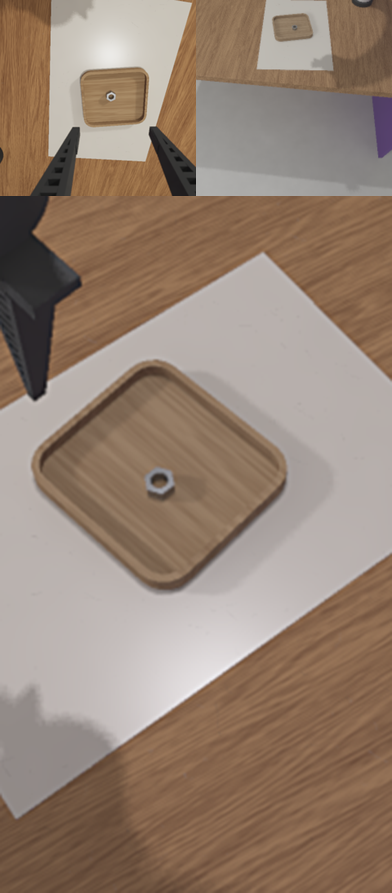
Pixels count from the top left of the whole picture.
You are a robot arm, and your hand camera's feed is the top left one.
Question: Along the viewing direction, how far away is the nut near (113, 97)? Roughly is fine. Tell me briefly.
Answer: Depth: 0.41 m.

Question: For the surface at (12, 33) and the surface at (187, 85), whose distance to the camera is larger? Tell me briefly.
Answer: Farther: the surface at (187, 85)

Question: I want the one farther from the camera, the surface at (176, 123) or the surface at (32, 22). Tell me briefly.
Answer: The surface at (176, 123) lies farther out.

